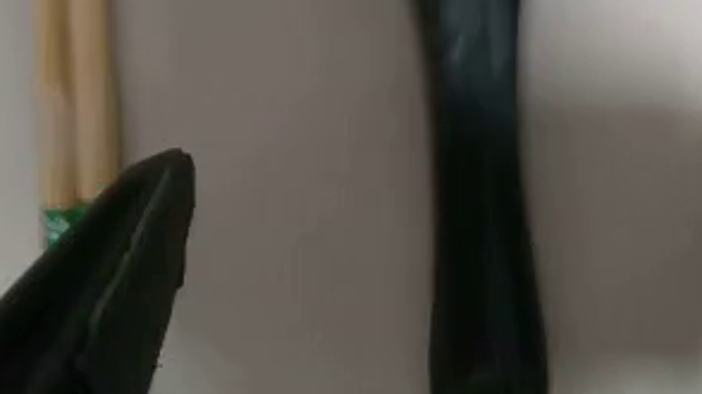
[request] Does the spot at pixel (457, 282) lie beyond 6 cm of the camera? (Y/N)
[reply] Y.
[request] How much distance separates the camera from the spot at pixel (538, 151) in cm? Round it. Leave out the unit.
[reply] 15
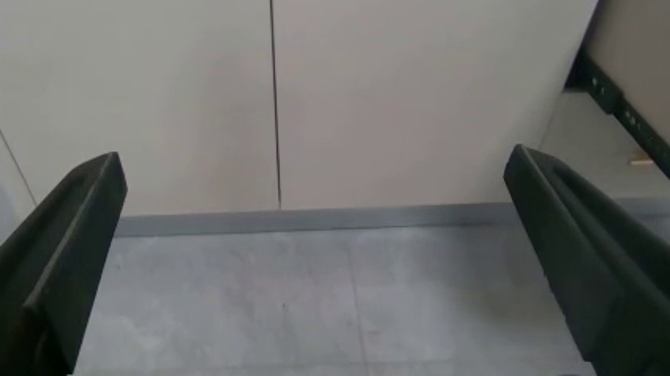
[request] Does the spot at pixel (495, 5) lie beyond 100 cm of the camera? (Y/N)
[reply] N.
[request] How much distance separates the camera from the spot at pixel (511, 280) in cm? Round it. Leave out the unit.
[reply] 97
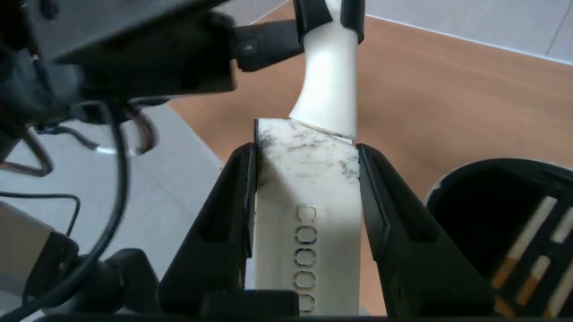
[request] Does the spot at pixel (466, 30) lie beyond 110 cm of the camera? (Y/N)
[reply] N.
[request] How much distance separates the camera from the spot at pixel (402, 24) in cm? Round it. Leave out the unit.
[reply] 81
